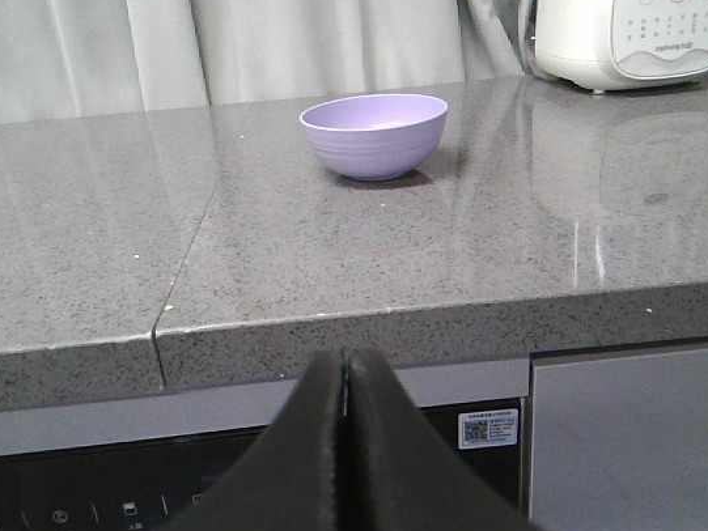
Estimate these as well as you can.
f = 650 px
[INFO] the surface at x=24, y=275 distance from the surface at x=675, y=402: 45.0 cm
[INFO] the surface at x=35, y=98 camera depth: 94.2 cm
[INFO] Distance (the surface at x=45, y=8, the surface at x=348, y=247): 70.0 cm
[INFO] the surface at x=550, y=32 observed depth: 83.2 cm
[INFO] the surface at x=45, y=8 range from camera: 89.6 cm
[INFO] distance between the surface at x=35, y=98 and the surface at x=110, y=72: 11.9 cm
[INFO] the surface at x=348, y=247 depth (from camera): 46.0 cm
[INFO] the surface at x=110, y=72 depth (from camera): 92.8 cm
